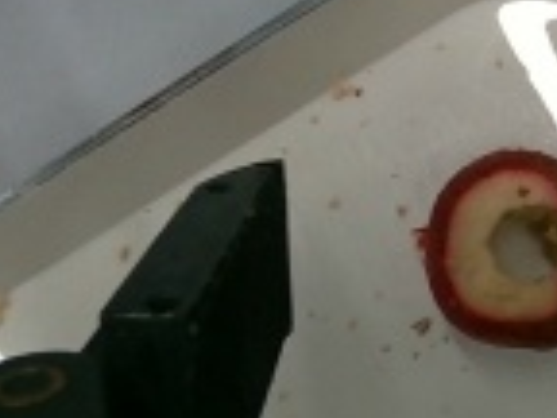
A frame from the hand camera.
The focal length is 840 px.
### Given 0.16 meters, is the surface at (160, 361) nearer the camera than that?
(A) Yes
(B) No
A

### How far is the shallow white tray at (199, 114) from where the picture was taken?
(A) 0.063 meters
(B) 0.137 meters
B

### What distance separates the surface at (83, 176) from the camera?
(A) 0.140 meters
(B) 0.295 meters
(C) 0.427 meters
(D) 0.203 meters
A

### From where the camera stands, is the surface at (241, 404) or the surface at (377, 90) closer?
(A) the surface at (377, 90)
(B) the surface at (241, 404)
B

